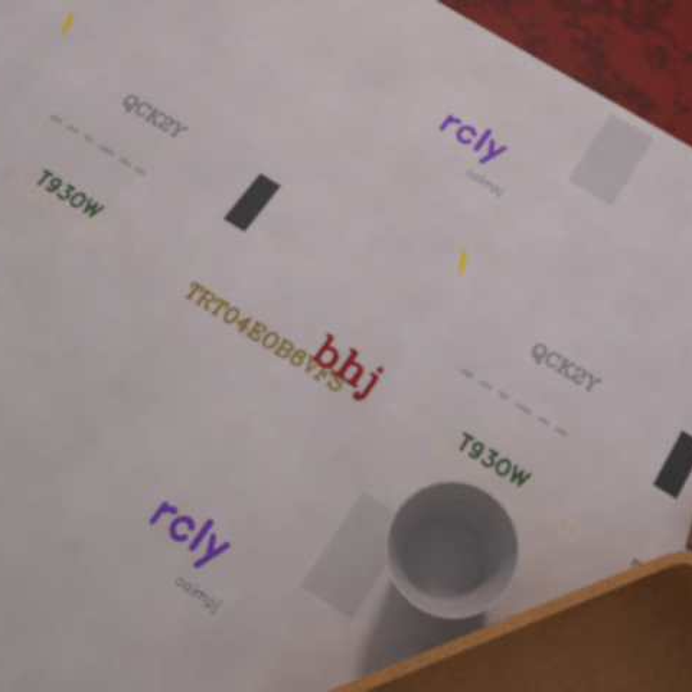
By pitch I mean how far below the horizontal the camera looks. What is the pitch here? 70°
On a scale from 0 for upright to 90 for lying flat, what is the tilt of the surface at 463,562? 90°
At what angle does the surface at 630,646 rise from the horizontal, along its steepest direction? 0°
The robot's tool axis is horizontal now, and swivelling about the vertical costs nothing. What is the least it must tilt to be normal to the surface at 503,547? 13°
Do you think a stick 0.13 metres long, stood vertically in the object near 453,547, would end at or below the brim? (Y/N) N
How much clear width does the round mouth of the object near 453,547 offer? 0.08 metres
